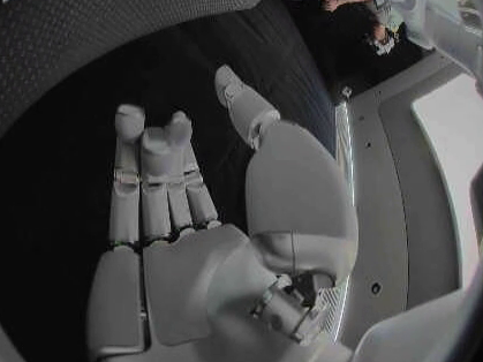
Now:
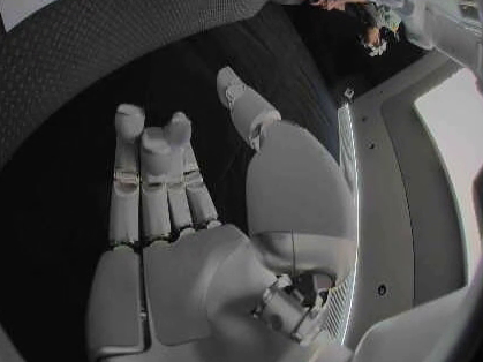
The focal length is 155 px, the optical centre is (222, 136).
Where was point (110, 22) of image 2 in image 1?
out of view
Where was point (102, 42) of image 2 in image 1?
[97, 19]
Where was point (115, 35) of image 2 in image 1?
[111, 13]
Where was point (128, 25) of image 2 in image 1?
[125, 5]
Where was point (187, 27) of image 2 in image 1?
[185, 12]
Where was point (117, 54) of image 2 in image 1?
[112, 34]
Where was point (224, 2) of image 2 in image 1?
out of view
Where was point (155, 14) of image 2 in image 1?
out of view
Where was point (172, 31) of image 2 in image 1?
[169, 15]
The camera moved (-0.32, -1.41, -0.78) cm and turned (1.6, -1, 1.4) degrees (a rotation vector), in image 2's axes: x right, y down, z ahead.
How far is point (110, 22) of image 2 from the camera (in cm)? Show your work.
Same point in image 1: out of view, so can't triangulate
Depth ≈ 15.1 cm
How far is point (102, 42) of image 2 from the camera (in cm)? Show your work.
Same point in image 1: (97, 19)
Lens distortion: too large to triangulate
Depth ≈ 16.3 cm
